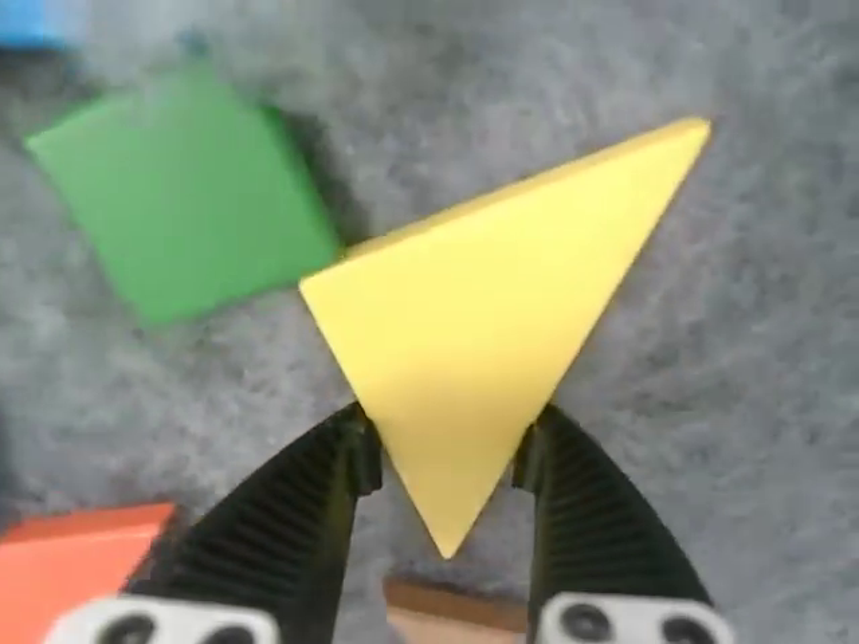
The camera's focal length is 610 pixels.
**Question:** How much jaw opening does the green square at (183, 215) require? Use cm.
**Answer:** ~3.5 centimeters

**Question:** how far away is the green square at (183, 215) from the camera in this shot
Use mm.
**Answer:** ~95 millimeters

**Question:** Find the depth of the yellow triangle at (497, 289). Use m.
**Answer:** ~0.103 meters

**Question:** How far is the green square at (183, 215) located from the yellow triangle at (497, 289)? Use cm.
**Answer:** ~5.2 centimeters

